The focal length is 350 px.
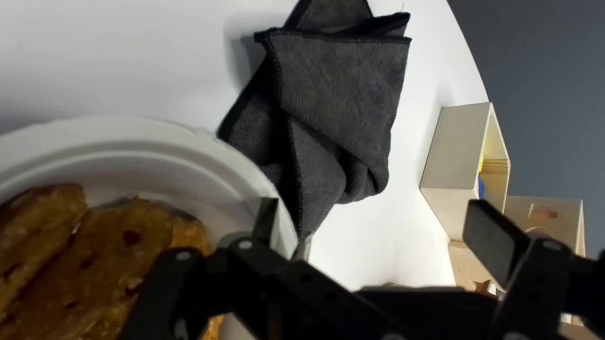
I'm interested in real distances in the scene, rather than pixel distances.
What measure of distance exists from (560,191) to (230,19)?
145.4cm

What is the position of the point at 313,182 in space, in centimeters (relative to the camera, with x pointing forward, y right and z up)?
(22.0, 0.5, -0.7)

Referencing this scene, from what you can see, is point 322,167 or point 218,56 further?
point 322,167

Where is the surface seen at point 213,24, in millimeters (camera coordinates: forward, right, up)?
(199, -52, 85)

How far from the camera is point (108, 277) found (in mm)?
123

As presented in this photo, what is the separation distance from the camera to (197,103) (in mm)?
192

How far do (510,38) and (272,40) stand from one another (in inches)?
64.45

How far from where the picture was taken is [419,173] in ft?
1.358

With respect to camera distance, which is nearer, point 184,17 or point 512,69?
point 184,17

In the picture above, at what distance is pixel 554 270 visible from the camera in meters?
0.094

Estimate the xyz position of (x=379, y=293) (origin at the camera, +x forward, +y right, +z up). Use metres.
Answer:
(0.095, 0.020, -0.033)

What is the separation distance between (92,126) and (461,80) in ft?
1.730

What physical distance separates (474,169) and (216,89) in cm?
30.6

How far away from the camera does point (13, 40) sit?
13.3cm

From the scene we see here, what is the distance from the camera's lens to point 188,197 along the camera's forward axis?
0.489ft

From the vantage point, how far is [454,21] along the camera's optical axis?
0.500m

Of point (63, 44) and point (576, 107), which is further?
point (576, 107)

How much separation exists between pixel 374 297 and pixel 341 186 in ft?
0.530

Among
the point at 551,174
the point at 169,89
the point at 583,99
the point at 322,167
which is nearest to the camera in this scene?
the point at 169,89

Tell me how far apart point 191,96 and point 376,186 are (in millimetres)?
181

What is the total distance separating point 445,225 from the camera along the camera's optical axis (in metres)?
0.458

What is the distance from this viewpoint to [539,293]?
0.279 ft

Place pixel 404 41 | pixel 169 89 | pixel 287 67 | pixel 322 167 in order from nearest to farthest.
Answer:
pixel 169 89 → pixel 287 67 → pixel 322 167 → pixel 404 41
